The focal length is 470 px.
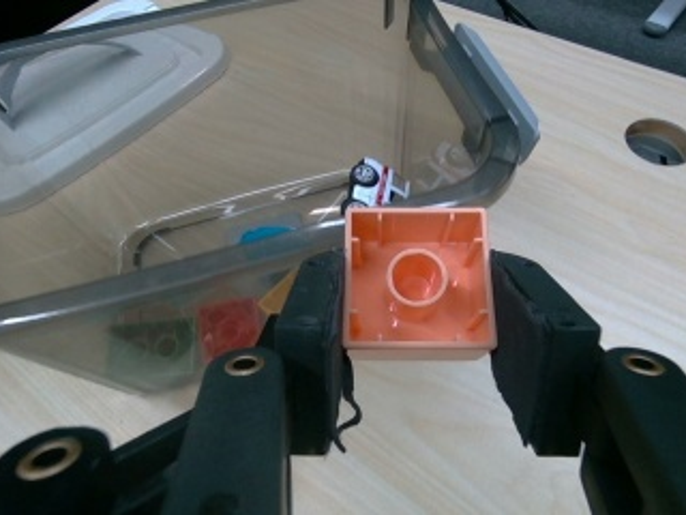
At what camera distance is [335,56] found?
271mm

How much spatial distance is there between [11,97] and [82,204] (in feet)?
0.249

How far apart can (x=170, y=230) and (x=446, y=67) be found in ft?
0.711

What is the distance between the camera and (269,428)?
5.7 cm

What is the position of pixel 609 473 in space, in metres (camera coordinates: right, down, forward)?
(0.039, 0.031, 0.065)

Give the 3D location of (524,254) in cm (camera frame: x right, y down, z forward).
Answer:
(11.7, -0.2, 29.3)

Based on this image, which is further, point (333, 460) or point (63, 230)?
point (63, 230)

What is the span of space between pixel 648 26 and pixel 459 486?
166.1cm

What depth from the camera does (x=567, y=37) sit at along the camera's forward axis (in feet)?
4.607

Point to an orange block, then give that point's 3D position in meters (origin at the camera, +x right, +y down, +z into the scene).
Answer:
(416,282), at (0.017, 0.005, 0.103)

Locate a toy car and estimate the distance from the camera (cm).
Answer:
[374,183], 27.8 cm

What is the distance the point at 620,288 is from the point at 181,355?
25.2cm

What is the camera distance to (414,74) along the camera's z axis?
247 mm

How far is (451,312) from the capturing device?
0.097 meters

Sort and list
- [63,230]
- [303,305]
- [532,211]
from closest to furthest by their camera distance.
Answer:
[303,305]
[63,230]
[532,211]

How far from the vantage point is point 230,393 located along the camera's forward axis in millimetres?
63

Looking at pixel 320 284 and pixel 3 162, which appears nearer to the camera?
pixel 320 284

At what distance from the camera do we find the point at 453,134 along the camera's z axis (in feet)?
0.700

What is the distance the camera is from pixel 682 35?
4.467 feet
